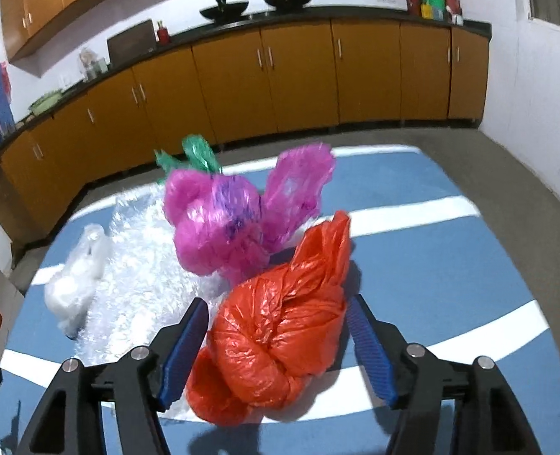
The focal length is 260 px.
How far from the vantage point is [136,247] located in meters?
0.184

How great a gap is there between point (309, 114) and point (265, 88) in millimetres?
298

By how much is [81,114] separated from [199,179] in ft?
5.965

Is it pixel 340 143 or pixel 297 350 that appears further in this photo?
pixel 340 143

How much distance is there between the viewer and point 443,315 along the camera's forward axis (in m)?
0.142

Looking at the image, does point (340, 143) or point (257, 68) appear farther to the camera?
point (340, 143)

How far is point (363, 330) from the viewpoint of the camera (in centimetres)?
9.1

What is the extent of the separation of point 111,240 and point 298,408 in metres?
0.196

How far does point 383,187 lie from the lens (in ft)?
0.828

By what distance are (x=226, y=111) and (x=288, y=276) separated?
1464mm

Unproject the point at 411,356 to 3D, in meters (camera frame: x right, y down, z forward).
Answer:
(0.042, 0.041, 0.067)

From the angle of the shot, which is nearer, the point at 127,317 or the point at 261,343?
the point at 261,343

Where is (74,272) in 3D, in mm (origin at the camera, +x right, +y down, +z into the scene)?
(-168, 35, 159)

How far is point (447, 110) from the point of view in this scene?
136.8 cm

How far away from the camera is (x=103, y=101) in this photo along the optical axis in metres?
1.191

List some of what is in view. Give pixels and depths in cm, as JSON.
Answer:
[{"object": "table", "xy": [425, 255], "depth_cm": 18.1}, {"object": "knotted bag", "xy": [278, 335], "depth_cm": 11.3}]

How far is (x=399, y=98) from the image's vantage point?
1.340m

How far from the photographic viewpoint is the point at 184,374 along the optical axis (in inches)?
3.01
